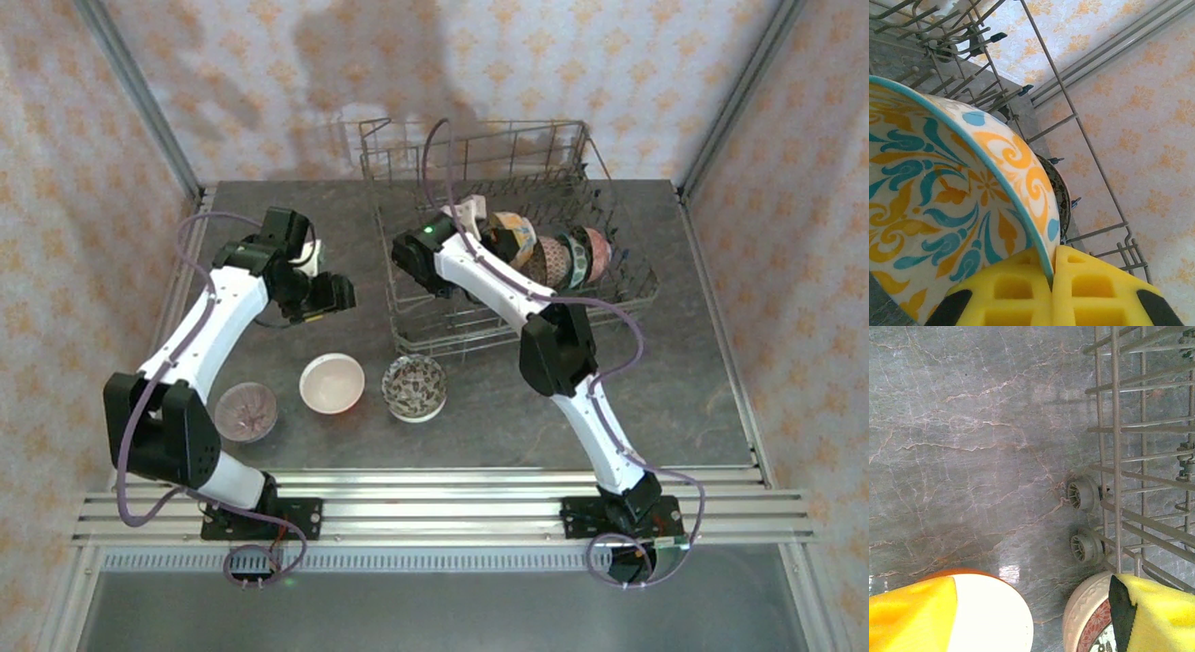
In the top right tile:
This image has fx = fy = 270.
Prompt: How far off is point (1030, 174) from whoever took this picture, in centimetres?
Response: 8.1

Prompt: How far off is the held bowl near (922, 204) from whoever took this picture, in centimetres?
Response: 15.0

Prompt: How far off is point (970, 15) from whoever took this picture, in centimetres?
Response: 39.5

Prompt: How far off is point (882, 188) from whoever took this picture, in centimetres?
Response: 14.2

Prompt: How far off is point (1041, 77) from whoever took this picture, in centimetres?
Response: 61.7

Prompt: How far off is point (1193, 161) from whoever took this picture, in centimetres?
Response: 48.2

